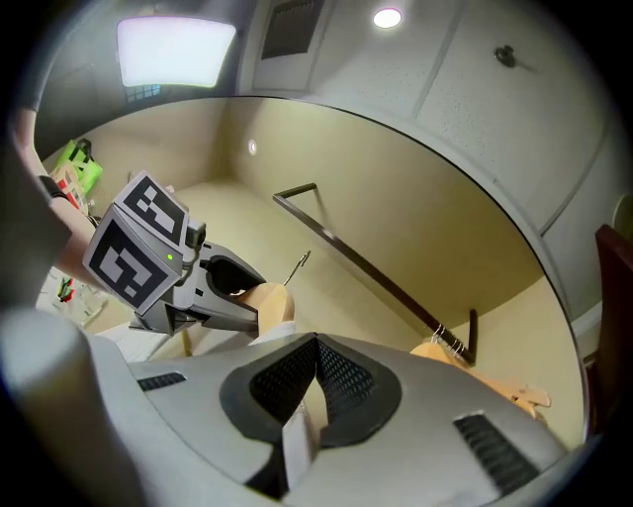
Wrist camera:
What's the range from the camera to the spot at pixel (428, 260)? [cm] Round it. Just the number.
43
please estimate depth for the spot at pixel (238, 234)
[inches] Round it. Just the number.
27
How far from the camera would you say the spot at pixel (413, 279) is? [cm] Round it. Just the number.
49
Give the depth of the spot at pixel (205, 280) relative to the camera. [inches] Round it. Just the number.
5
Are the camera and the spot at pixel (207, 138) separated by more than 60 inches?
no
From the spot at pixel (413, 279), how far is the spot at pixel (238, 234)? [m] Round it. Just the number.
0.78
